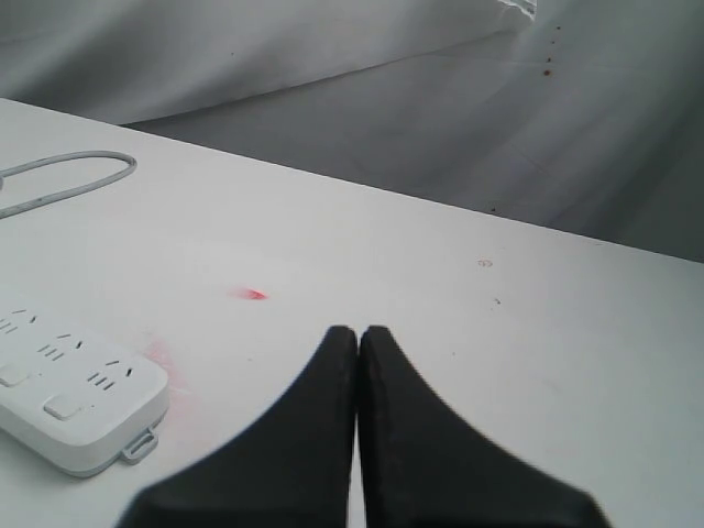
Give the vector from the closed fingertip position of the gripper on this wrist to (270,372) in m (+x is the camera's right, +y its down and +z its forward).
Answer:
(-0.056, 0.054, 0.245)

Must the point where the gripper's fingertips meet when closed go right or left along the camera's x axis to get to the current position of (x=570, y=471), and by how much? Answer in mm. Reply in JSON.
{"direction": "right", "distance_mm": 134}

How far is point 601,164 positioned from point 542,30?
249 millimetres

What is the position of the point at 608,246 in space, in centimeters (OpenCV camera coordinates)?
(31.1, 0.6, 65.9)

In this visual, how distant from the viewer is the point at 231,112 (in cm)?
101.1

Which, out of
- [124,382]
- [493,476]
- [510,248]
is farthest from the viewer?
[510,248]

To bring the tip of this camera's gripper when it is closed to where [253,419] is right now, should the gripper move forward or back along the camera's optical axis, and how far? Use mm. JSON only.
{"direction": "forward", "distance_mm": 205}

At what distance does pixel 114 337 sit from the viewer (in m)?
0.370

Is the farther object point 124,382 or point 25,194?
point 25,194

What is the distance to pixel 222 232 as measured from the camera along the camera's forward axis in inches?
20.83

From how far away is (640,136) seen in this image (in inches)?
36.27

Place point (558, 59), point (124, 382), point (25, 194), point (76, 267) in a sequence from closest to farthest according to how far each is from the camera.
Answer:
point (124, 382)
point (76, 267)
point (25, 194)
point (558, 59)

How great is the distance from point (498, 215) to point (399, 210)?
42.0 cm

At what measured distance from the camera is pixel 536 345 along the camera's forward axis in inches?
17.88

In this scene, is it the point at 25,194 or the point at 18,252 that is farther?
the point at 25,194

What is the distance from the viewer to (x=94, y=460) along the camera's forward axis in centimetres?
26.3

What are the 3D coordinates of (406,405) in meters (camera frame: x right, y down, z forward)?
(0.008, 0.025, 0.082)

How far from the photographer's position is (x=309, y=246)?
53.5cm

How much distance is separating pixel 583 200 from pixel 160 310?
808 millimetres

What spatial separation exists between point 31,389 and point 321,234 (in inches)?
12.65

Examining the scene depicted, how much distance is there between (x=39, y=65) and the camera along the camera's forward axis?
0.974m

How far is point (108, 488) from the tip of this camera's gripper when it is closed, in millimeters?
211

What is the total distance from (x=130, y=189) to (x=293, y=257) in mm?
205

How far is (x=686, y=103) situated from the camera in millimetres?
895

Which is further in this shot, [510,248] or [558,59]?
[558,59]

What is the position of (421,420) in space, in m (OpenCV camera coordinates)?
(0.010, 0.025, 0.078)

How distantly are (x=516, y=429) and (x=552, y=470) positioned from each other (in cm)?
3.3
